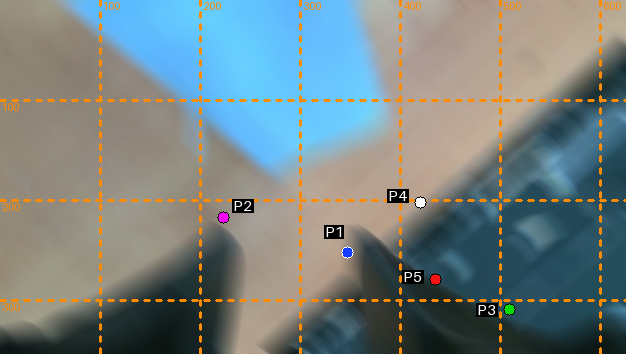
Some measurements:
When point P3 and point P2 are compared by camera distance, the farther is point P3.
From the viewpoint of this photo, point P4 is 219 mm away.
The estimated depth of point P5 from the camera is 236 mm.
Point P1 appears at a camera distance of 220 mm.
